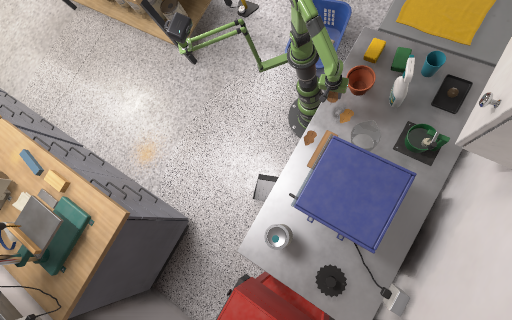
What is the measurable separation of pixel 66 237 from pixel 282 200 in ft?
4.056

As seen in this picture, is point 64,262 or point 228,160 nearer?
point 64,262

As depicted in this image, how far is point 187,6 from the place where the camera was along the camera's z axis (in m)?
2.590

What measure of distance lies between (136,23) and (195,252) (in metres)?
2.198

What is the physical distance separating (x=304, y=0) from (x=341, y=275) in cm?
109.1

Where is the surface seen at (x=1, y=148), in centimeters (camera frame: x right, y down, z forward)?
(-173.1, -7.8, 192.8)

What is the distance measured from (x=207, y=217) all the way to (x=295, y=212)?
48.85 inches

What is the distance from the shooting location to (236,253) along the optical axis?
7.452 ft

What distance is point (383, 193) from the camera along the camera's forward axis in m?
0.943

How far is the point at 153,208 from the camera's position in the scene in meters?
2.043

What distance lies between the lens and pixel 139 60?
2.954 m

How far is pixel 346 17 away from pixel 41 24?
3.605 m

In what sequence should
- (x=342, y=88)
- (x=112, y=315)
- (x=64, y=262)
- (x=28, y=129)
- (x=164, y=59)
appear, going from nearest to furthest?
(x=342, y=88)
(x=64, y=262)
(x=112, y=315)
(x=28, y=129)
(x=164, y=59)

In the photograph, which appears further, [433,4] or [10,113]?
[10,113]

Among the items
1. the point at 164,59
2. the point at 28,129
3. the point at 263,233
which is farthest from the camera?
the point at 164,59

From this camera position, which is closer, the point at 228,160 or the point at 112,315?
the point at 112,315

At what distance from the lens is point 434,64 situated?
4.239 feet

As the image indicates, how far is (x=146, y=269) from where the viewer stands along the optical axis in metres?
2.090

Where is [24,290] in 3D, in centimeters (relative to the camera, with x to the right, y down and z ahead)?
(-133.5, 75.3, 163.5)

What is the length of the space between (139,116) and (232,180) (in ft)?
3.916

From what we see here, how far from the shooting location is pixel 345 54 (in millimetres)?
2389

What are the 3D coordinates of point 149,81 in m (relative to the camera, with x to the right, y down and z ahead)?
(-1.075, -0.793, 2.862)

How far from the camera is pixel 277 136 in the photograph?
239.0 cm
